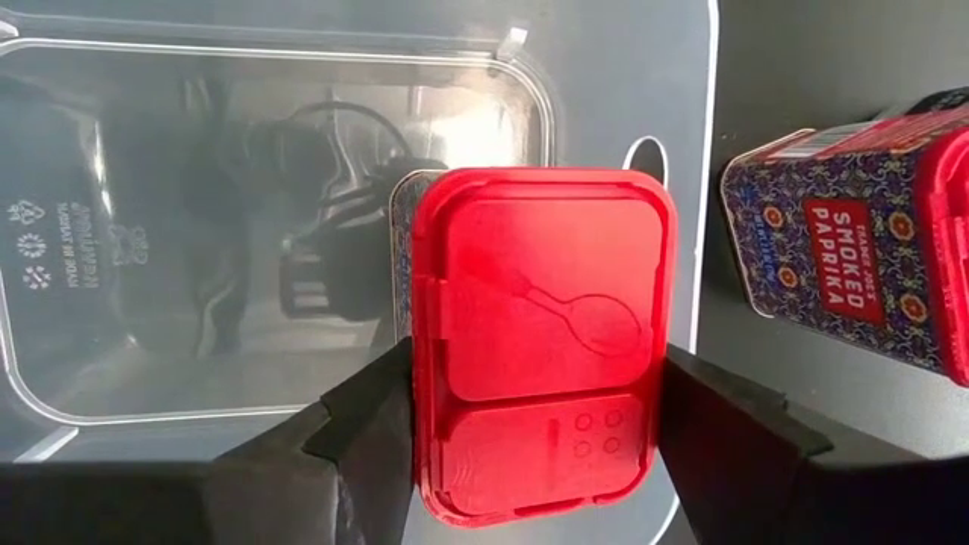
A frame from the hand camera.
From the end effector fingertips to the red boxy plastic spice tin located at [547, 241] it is 0.036 metres.
